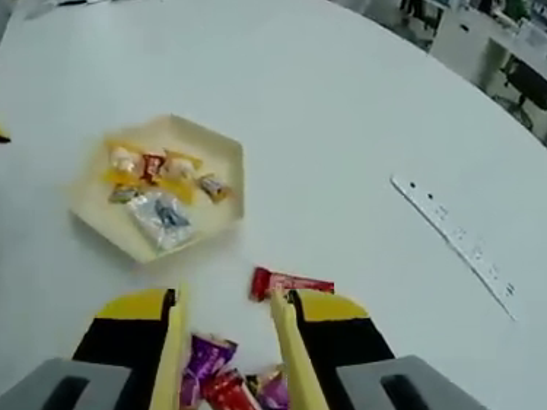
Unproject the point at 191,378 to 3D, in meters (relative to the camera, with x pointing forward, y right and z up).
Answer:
(0.226, -0.063, -0.150)

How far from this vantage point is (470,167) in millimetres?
490

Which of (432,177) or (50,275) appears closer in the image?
(50,275)

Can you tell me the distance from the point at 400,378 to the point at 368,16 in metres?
3.065

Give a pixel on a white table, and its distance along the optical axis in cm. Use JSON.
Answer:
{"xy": [358, 120], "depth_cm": 51.4}

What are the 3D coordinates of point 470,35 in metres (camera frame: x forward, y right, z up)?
(1.569, 1.412, 1.067)

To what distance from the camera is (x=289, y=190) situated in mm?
395

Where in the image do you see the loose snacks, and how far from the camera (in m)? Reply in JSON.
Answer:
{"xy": [238, 400], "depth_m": 0.225}

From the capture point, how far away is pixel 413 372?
62 millimetres

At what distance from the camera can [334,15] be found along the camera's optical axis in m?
0.897

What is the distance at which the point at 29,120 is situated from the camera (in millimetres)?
391

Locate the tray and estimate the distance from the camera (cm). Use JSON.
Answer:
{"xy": [225, 223], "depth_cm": 34.1}

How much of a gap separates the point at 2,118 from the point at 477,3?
378.1 centimetres

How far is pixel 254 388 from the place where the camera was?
0.235 meters

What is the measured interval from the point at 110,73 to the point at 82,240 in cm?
37.4

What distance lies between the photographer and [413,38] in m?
2.337

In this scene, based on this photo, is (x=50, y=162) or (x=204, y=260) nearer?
(x=204, y=260)

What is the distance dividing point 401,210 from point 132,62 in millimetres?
569

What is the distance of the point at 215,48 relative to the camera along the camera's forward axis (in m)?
0.609

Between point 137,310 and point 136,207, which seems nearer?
point 137,310
